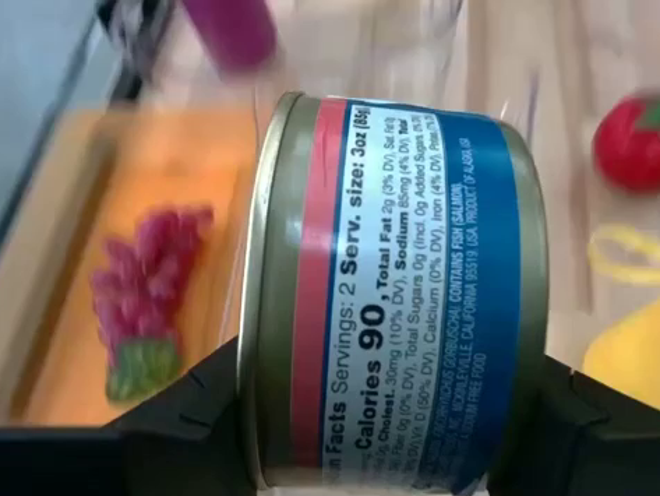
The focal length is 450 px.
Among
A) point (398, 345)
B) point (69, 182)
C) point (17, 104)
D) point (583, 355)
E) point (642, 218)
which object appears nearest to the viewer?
point (398, 345)

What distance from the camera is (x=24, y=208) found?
1.128 feet

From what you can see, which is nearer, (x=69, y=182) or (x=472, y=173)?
(x=472, y=173)

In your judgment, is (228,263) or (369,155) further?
(228,263)

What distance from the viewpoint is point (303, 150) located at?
7.2 cm

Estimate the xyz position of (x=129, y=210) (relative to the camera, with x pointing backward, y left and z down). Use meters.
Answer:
(-0.398, 0.178, -0.033)

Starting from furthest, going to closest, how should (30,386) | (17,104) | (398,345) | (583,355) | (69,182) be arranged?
(17,104) → (69,182) → (30,386) → (583,355) → (398,345)

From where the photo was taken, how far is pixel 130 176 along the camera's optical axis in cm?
41.1

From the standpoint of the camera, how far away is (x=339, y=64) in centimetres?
42.1

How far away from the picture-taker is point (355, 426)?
68mm

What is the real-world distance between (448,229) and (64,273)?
389mm

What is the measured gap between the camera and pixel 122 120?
36.7cm

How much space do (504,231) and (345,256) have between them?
24 mm

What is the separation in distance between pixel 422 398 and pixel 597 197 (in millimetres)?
322

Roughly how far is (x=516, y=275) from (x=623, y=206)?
1.032ft

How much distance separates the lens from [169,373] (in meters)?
0.313

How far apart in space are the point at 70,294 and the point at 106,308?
83 millimetres

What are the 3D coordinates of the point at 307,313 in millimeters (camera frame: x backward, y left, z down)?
(-64, 3, 9)

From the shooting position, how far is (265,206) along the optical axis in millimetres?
67

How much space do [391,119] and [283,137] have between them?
2.0 cm

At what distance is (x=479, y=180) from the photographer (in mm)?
71

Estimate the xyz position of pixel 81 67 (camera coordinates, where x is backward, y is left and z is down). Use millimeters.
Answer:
(-1834, 1018, -737)

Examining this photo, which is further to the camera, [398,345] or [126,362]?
[126,362]
